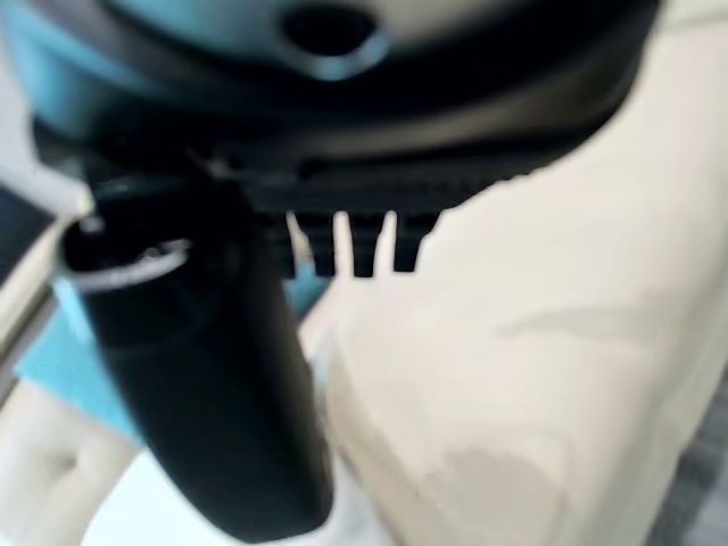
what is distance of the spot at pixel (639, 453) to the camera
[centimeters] It's roughly 24.0 centimeters from the lens.
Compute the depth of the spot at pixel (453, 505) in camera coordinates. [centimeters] Looks like 26.9 centimeters.
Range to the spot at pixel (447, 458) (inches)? Somewhere near 11.5 inches.
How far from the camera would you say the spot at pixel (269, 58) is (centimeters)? Roughly 4.1 centimeters.
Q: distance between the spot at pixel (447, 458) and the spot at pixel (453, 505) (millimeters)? Best guess: 34 millimeters.
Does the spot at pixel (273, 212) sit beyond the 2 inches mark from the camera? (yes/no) Yes
